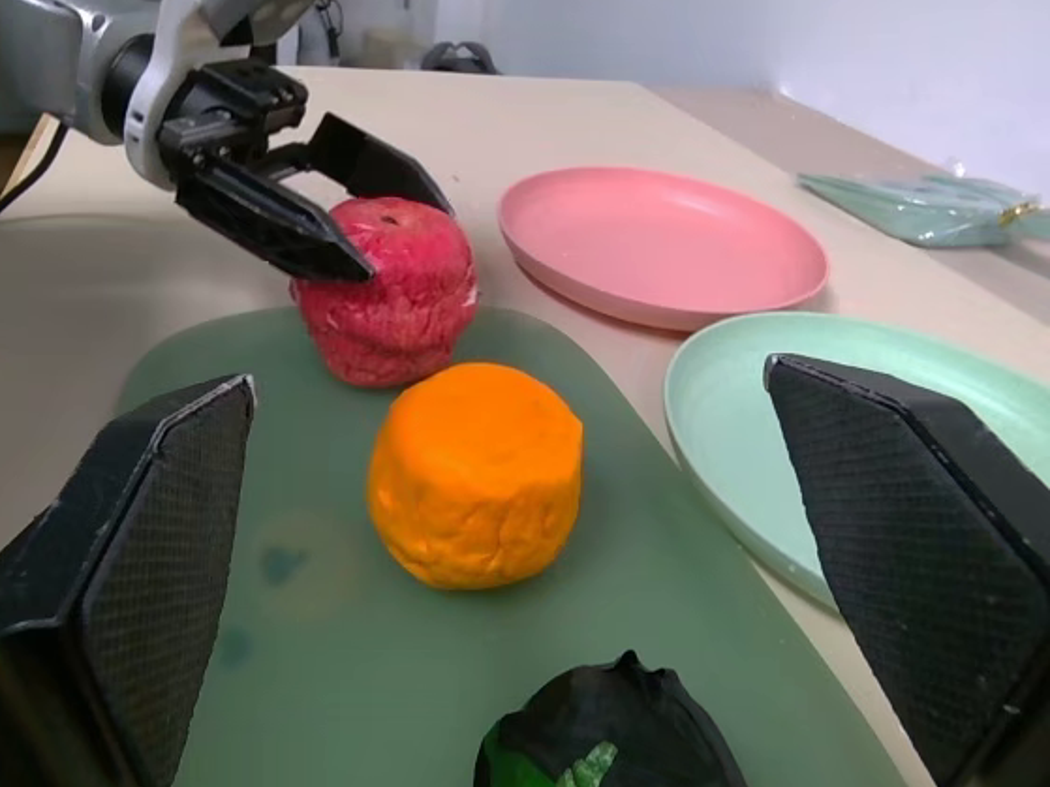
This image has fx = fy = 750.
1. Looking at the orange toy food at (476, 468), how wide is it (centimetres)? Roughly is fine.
6 centimetres.
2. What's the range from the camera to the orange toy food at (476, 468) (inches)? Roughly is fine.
8 inches.
